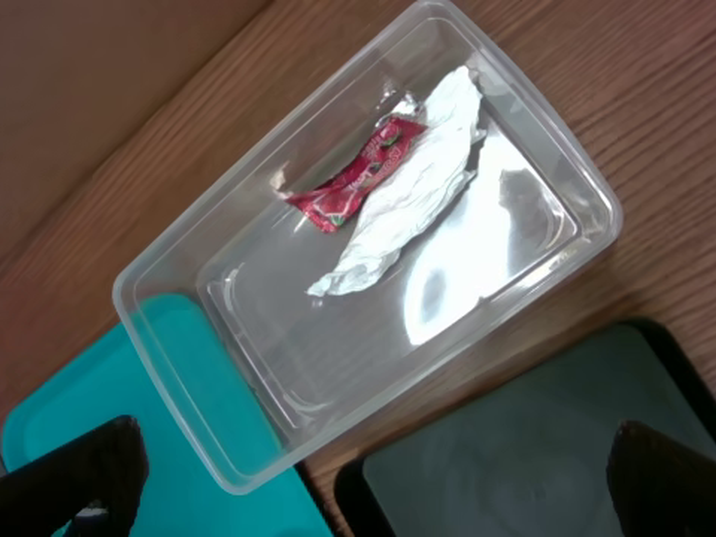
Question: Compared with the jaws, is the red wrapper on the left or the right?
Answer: left

